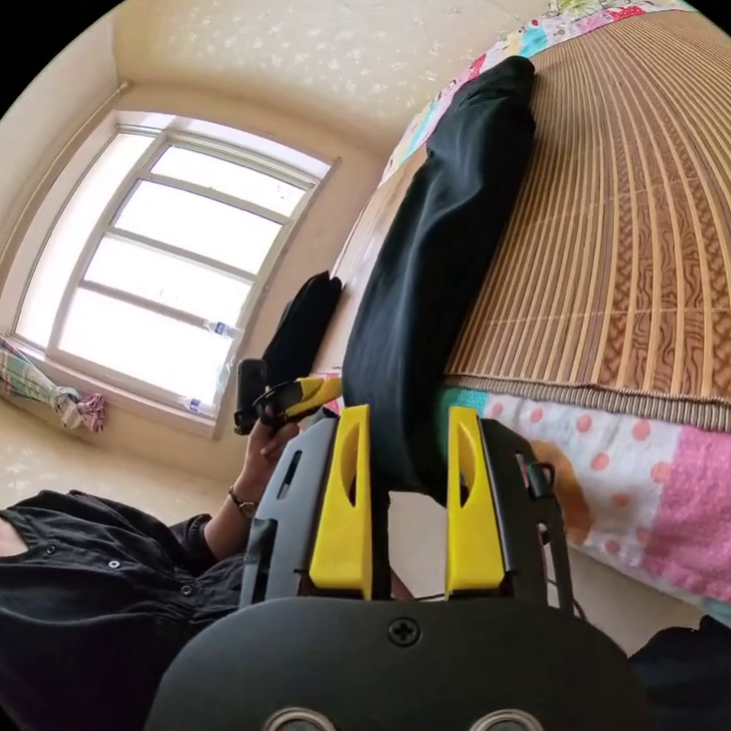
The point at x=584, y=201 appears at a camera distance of 0.146 m.
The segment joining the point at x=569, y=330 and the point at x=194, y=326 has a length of 1.761 m.
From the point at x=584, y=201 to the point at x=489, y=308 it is 0.112 m.
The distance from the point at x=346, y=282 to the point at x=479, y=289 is 0.648 m.
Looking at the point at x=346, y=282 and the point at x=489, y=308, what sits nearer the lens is the point at x=489, y=308.
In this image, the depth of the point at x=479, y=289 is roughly 0.212 m.
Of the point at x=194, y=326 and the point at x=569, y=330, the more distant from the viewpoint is the point at x=194, y=326.
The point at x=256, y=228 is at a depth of 1.615 m.
